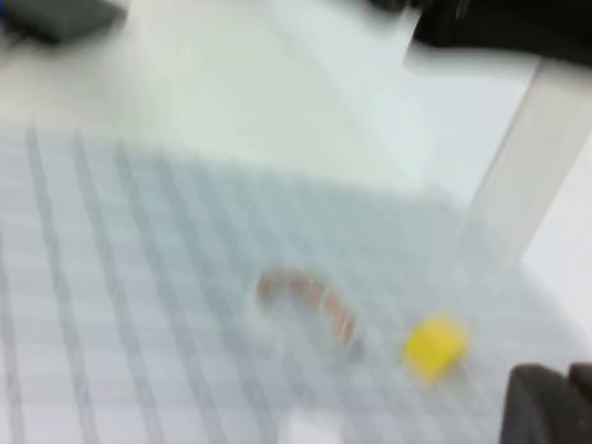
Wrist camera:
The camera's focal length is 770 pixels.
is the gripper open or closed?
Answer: It looks open, with dark parts at the top and lower right that are well apart and nothing visible between them being held.
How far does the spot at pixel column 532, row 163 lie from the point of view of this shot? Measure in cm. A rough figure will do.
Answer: around 83 centimeters
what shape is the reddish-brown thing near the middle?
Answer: It's a curved arc, like an arch.
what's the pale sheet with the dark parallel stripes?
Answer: It looks like a striped or checked cloth spread over a surface, though the image is blurry.
